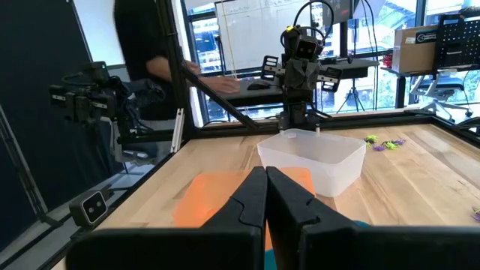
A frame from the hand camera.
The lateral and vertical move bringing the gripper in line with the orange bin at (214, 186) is 64mm to the left and 174mm down.
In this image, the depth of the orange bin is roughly 419mm.
